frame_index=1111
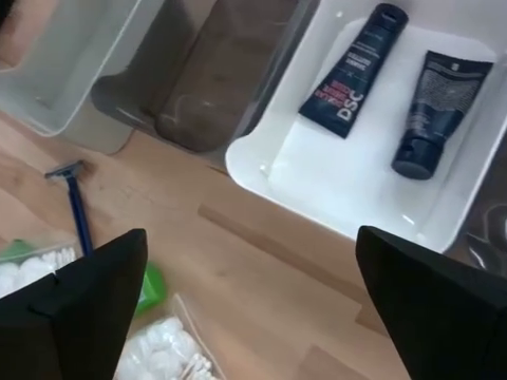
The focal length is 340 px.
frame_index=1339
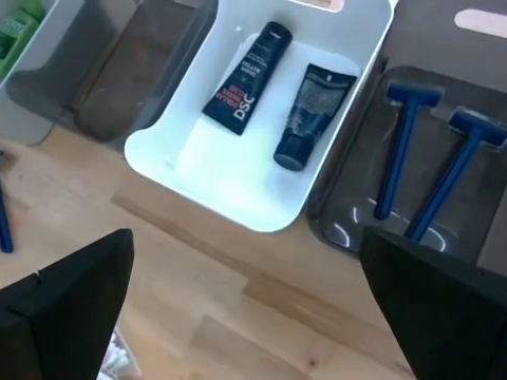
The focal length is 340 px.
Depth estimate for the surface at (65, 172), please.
34.7 cm.
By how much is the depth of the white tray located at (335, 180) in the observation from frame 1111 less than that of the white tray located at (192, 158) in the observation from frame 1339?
4.3 cm.
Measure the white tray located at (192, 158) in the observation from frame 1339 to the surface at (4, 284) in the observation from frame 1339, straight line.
23.0 cm.
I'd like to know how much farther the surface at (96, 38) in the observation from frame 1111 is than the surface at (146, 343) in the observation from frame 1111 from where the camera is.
12.2 cm.
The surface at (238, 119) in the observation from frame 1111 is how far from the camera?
32.2 cm.
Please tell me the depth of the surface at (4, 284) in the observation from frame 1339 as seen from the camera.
32.6 cm.
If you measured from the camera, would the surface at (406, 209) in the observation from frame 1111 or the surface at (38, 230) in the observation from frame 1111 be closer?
The surface at (406, 209) in the observation from frame 1111.
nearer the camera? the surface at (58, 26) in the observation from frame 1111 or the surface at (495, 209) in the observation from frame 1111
The surface at (495, 209) in the observation from frame 1111.
